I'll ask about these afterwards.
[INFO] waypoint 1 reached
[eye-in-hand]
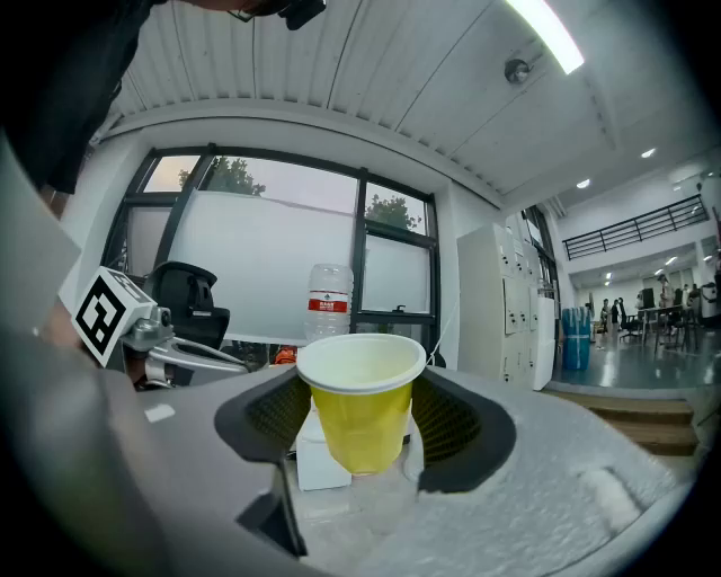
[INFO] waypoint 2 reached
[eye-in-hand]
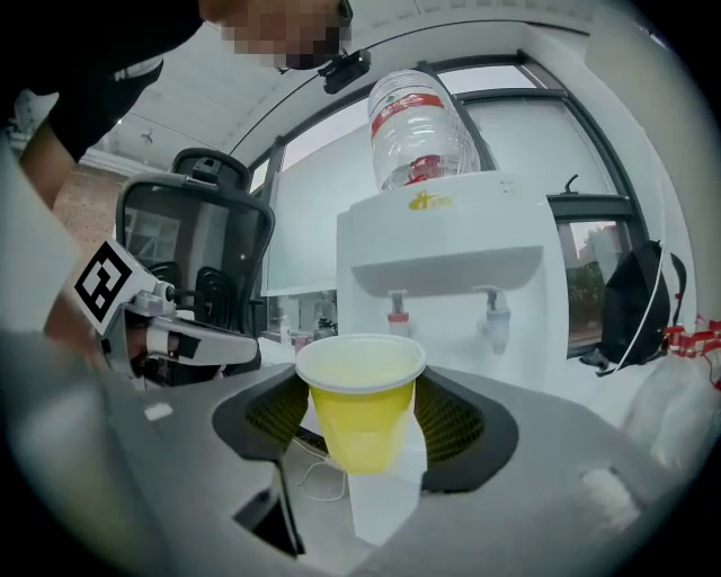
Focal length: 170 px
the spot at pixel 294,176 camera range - 1.30 m
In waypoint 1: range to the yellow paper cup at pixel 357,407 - 0.07 m
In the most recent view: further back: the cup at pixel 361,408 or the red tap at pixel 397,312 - the red tap
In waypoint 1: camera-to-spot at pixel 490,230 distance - 1.12 m
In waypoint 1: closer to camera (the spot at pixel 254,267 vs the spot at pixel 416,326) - the spot at pixel 254,267
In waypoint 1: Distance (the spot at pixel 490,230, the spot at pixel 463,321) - 0.77 m
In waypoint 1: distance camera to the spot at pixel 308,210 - 1.38 m
